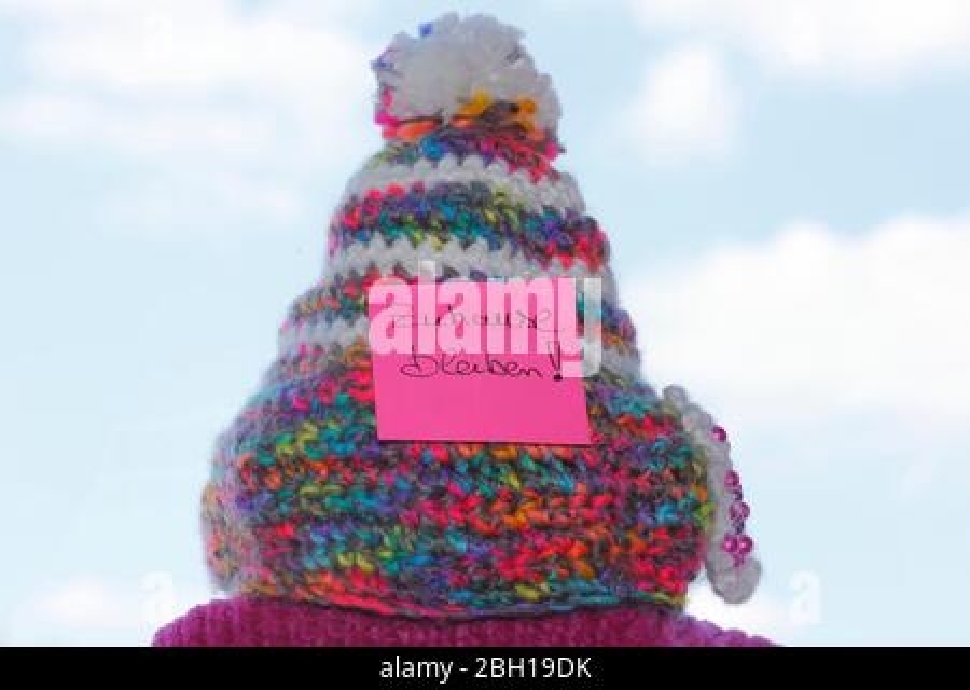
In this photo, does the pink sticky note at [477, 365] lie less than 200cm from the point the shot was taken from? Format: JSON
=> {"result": true}
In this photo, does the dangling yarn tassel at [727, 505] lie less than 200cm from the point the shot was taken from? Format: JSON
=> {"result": true}
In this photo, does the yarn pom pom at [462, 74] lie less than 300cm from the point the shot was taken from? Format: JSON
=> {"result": true}
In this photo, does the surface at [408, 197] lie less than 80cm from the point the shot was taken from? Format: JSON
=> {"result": false}
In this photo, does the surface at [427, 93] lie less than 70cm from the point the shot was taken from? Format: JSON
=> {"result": false}
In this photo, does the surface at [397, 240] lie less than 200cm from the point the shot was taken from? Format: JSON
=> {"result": true}
